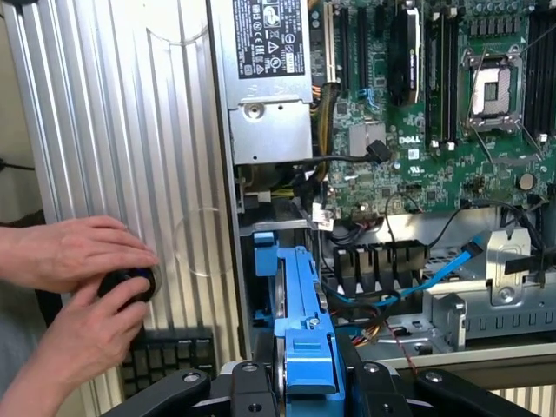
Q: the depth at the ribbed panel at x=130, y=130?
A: 42.7 cm
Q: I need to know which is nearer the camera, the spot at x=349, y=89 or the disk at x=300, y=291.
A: The disk at x=300, y=291
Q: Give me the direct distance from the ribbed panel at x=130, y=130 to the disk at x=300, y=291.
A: 36.0 cm
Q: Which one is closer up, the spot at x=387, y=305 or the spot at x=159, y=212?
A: The spot at x=387, y=305
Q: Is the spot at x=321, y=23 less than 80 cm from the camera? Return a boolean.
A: True
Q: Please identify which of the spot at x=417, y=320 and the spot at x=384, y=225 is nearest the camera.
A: The spot at x=417, y=320
